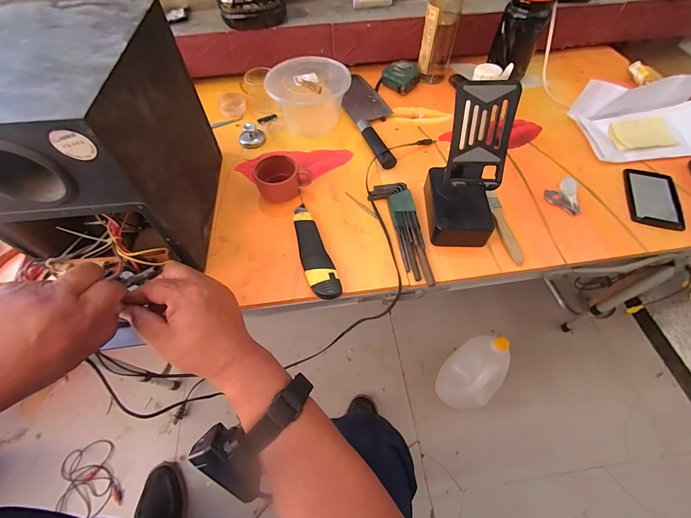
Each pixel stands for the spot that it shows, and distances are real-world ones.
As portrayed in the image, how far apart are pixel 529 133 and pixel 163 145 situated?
1.881ft

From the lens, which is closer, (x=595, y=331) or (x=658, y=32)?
(x=658, y=32)

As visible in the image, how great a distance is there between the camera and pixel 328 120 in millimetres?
555

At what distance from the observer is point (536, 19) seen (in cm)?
52.2

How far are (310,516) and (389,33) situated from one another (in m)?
0.751

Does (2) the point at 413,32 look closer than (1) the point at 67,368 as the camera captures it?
No

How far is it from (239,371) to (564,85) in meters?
0.794

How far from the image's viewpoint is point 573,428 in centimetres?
76.4

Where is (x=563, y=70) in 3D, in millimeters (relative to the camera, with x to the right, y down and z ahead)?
(460, -397, 629)

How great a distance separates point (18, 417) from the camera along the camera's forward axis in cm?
78.3

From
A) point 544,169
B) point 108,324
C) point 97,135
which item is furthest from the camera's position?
point 544,169

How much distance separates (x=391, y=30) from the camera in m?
0.585

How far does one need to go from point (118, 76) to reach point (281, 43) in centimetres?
42.7

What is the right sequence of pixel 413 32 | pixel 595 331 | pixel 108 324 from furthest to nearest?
pixel 595 331
pixel 413 32
pixel 108 324

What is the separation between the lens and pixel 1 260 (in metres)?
0.408

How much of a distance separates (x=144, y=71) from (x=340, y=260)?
0.292 meters

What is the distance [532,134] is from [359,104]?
1.052 ft

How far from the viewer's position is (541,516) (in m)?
0.681

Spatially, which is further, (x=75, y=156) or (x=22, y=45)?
(x=22, y=45)

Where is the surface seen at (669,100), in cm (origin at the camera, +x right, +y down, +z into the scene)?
(55.5, -27.2, 51.1)

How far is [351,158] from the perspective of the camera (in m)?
0.517

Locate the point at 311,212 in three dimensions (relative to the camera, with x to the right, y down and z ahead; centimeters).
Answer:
(-5.2, -7.1, 45.0)

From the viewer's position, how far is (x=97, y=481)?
2.349 feet
